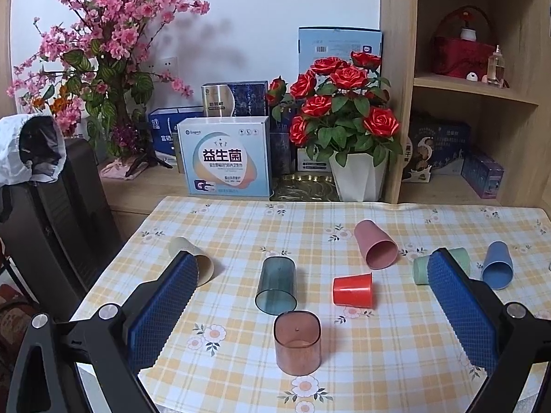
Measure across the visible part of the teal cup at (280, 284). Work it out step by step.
Real size ≈ 6.3 cm
Endpoints: (257, 286), (296, 284)
Apparent size = √((296 - 257)² + (286 - 284)²) = 39 px
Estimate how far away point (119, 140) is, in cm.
94.8
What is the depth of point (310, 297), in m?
0.480
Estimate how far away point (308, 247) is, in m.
0.612
